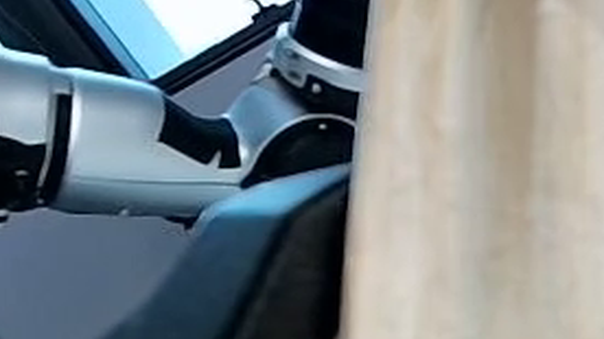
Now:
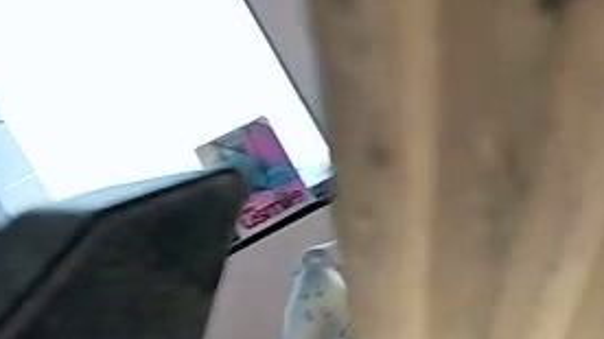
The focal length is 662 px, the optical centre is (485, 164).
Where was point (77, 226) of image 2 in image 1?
on the gripper
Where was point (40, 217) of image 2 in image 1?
on the gripper
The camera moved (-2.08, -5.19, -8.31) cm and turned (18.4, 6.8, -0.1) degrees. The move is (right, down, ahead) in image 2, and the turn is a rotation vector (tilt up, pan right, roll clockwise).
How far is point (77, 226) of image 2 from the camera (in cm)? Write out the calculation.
Match in image 1: it moves with the camera, so can't triangulate
Depth ≈ 6.5 cm
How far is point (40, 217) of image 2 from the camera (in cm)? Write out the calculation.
Match in image 1: it moves with the camera, so can't triangulate
Depth ≈ 6.6 cm
